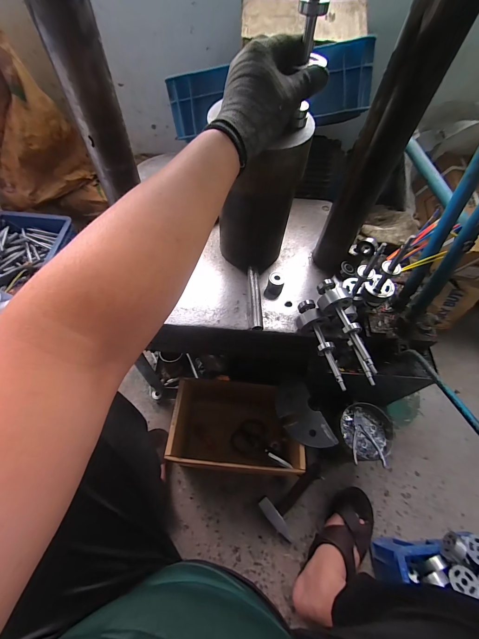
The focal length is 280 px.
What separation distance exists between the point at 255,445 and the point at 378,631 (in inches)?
16.11

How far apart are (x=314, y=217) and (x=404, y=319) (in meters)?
0.31

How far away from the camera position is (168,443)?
633 mm

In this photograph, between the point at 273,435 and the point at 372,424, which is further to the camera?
the point at 273,435

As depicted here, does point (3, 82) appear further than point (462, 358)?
No

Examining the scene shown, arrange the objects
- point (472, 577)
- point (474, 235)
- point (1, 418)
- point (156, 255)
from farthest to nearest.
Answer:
point (472, 577)
point (474, 235)
point (156, 255)
point (1, 418)

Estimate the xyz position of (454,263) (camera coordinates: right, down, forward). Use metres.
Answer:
(0.365, -0.096, 0.476)

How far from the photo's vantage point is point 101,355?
19.0 centimetres

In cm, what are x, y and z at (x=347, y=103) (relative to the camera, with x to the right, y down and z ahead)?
(22.8, -45.5, 59.2)

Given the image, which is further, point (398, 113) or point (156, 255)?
point (398, 113)

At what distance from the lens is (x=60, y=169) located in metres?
0.94

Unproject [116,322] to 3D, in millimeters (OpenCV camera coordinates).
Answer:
(-85, 2, 193)

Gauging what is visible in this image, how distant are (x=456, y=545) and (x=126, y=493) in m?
0.67

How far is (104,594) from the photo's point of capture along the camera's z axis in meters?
0.36

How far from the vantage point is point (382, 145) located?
1.262 feet

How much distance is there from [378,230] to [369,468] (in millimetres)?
669

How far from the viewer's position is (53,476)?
15.6 centimetres

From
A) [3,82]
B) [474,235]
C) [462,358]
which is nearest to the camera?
[474,235]

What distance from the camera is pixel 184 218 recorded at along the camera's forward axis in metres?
0.23

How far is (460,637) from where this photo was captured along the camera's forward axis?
0.31 metres

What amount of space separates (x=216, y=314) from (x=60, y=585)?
0.42 metres

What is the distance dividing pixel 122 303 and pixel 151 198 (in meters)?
0.09

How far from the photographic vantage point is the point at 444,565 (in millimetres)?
586
